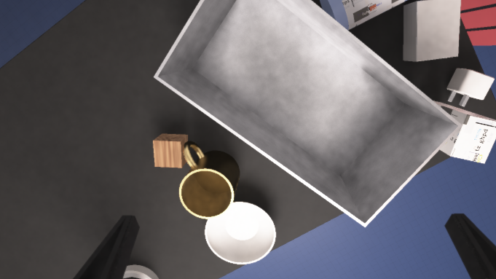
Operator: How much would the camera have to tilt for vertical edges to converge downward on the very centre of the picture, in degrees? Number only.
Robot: 16
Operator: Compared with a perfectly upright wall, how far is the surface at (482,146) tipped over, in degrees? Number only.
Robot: 90
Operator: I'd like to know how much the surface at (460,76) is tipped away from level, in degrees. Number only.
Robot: 89
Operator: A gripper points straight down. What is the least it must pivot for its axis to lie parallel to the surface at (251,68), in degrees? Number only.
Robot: 90
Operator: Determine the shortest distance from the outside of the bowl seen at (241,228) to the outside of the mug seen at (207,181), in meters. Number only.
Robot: 0.007
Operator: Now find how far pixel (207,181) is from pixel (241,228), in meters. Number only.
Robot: 0.107
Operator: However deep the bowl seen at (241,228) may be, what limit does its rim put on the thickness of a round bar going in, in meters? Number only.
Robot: 0.116
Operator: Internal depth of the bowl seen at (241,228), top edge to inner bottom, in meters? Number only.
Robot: 0.029
